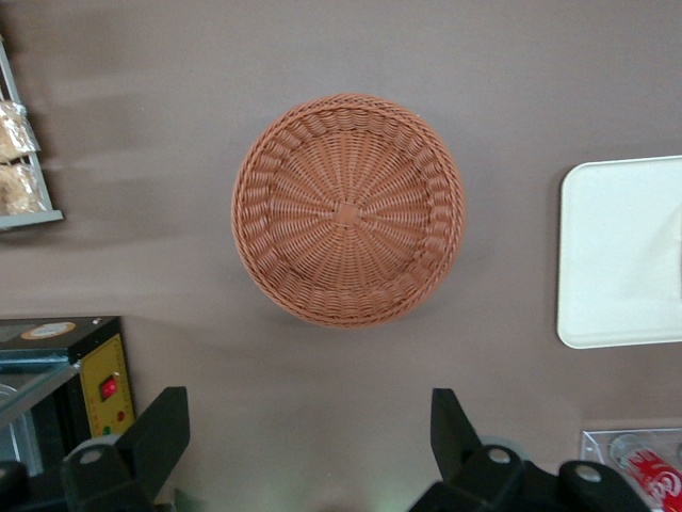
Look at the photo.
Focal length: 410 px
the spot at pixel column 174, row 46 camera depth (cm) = 53.1
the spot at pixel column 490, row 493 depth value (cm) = 8.8
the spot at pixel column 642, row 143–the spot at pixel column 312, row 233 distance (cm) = 45.6
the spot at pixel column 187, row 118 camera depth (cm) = 54.9
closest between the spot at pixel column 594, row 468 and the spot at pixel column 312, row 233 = spot at pixel column 594, row 468
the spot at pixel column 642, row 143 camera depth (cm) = 54.7
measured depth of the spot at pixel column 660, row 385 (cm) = 61.9
